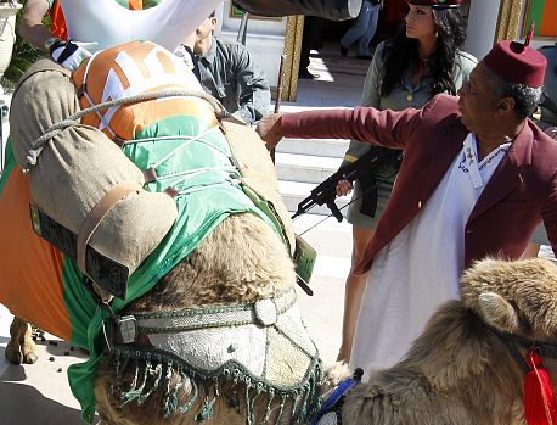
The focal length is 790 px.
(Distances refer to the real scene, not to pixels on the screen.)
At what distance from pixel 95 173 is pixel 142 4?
2.07 meters

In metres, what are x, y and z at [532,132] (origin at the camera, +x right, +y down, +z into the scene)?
(0.96, -0.30, 3.03)

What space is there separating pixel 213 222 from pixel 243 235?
11 cm

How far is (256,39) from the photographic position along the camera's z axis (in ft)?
29.6

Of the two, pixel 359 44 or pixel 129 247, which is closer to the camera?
pixel 129 247

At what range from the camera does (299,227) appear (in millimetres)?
7044

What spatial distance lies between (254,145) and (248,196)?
1.13 ft

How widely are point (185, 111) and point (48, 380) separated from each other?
202 cm

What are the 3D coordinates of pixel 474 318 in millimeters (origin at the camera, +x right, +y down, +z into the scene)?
(559, 301, 2286)

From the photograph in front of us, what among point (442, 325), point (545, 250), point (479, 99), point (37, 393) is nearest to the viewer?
point (442, 325)

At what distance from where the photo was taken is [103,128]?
9.33ft

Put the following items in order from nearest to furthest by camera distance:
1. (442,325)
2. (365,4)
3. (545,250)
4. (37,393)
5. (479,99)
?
(442,325) → (479,99) → (37,393) → (545,250) → (365,4)

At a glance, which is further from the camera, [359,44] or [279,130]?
[359,44]

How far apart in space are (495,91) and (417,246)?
2.44ft

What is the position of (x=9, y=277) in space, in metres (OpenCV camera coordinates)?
(-1.12, 0.27, 3.26)

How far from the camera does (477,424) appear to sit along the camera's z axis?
7.59ft

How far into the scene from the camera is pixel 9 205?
3224mm

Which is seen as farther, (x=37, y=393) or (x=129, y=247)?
(x=37, y=393)

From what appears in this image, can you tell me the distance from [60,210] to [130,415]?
75cm

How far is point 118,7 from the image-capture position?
331cm

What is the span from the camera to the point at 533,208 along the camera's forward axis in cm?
297

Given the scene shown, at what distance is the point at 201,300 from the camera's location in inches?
100

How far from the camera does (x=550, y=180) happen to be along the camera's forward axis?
2921 millimetres
